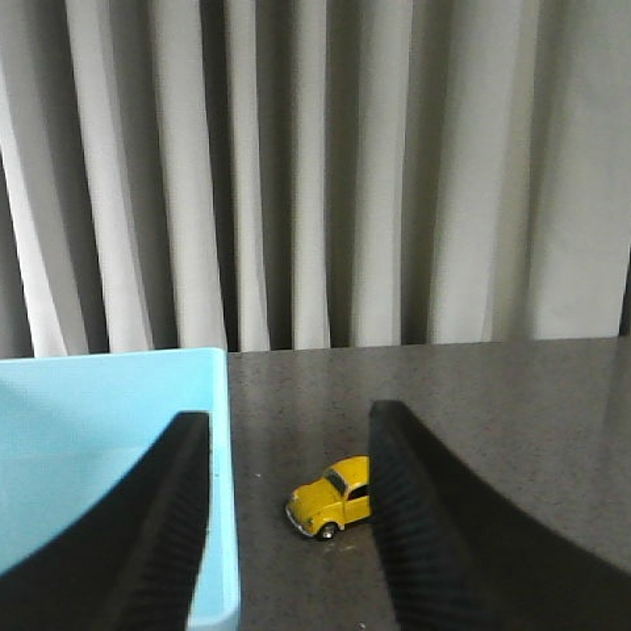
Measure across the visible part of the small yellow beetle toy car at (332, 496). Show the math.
True size ≈ 4.4 cm
Edge pixels: (321, 477), (349, 523)
Size in the image = √((349 - 321)² + (523 - 477)²) = 54 px
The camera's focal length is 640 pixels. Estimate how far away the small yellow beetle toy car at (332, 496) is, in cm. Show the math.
Distance = focal length × true size / size in the image = 640 × 4.4 / 54 = 52.1 cm
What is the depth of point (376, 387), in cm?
76.6
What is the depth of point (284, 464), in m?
0.63
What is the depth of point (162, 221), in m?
0.83
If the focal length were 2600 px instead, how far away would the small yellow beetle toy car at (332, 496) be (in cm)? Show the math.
Distance = focal length × true size / size in the image = 2600 × 4.4 / 54 = 211.9 cm
